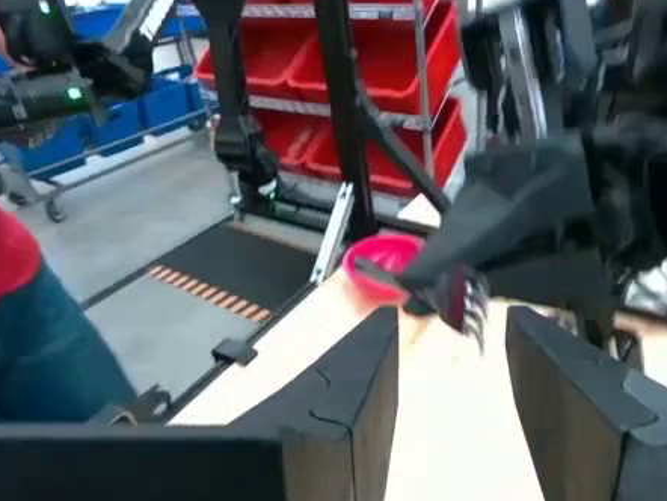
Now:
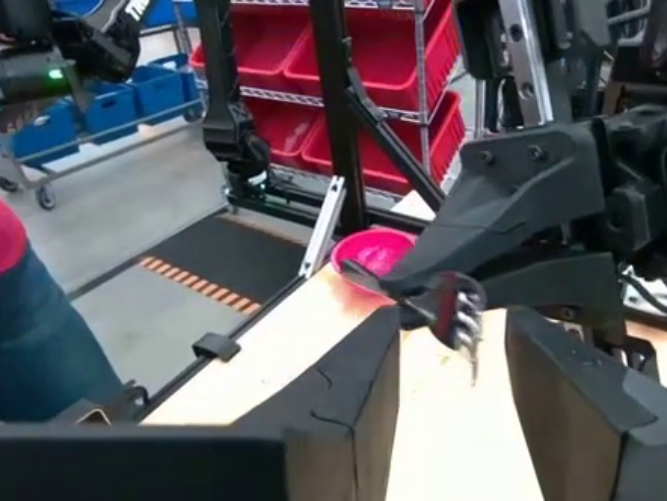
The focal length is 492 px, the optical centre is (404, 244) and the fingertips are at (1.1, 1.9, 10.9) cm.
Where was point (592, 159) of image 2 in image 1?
[581, 167]
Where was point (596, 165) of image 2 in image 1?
[585, 172]
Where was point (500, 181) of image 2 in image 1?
[501, 187]
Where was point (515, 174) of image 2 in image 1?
[514, 180]
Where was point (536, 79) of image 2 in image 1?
[532, 97]
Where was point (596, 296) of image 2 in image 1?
[587, 288]
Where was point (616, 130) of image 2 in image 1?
[603, 143]
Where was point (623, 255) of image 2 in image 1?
[611, 251]
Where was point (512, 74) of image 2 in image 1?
[511, 91]
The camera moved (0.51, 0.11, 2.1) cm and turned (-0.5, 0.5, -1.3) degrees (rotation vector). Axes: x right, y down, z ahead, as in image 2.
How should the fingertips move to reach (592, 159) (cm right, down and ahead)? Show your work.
Same point in image 1: (581, 167)
Lens distortion: small, but there's too little parallax to triangulate reliably
Estimated depth ≈ 15.5 cm
Right of the camera = (x - centre x) · depth / focal length = (592 - 404) · 15.5 / 492 = 5.9 cm
Down from the camera = (y - centre y) · depth / focal length = (159 - 244) · 15.5 / 492 = -2.7 cm
Offset = (right, down, depth) - fingertips = (5.9, -2.7, 15.5) - (1.1, 1.9, 10.9) = (4.8, -4.6, 4.6) cm
Between the fingers? no
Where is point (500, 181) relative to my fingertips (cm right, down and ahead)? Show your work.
Same point in image 1: (501, 187)
Lens distortion: small
Without the rotation = (501, 187) rotated by (0.5, -0.5, 1.3) degrees = (498, 185)
Disparity in y = 185 - 181 = 4 px, too small to triangulate
Estimated depth ≈ 17.8 cm
Right of the camera = (x - centre x) · depth / focal length = (500 - 404) · 17.8 / 492 = 3.5 cm
Down from the camera = (y - centre y) · depth / focal length = (181 - 244) · 17.8 / 492 = -2.3 cm
Offset = (right, down, depth) - fingertips = (3.5, -2.3, 17.8) - (1.1, 1.9, 10.9) = (2.4, -4.2, 6.9) cm
Between the fingers? no
